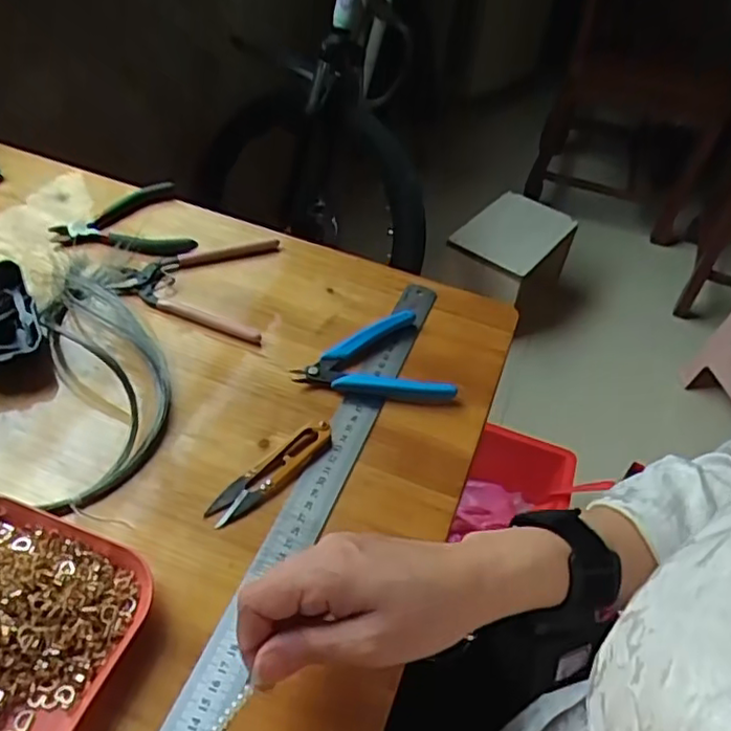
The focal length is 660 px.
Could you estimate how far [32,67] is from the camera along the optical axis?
138.2cm

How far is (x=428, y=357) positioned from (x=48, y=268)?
33.7cm

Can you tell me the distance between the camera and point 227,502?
16.76 inches

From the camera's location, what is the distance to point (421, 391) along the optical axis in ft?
1.630

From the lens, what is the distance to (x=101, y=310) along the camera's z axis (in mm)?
519

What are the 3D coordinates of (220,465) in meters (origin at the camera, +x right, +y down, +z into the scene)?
(-0.098, 0.068, 0.449)

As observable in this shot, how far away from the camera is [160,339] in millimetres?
516

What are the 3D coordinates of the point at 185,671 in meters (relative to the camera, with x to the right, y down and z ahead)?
(-0.096, 0.164, 0.355)

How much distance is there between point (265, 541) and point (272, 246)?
0.999 ft

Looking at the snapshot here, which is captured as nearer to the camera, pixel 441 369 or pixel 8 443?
pixel 8 443

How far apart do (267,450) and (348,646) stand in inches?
7.10

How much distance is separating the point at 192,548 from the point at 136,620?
5.4 centimetres

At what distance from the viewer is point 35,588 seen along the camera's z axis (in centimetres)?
35.4

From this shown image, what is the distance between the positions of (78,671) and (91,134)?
1.417 meters

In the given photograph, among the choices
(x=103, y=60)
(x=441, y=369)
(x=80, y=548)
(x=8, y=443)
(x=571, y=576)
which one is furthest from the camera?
(x=103, y=60)

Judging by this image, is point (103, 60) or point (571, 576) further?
point (103, 60)

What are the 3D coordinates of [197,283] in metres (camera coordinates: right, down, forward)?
(-0.145, -0.071, 0.569)

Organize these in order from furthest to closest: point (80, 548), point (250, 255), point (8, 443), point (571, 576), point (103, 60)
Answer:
point (103, 60)
point (250, 255)
point (8, 443)
point (80, 548)
point (571, 576)

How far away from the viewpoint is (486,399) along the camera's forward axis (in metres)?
0.515

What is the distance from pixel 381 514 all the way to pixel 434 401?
0.107 m

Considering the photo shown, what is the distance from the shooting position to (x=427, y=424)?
491mm

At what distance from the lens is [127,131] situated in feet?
4.747

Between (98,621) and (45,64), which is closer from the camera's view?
(98,621)
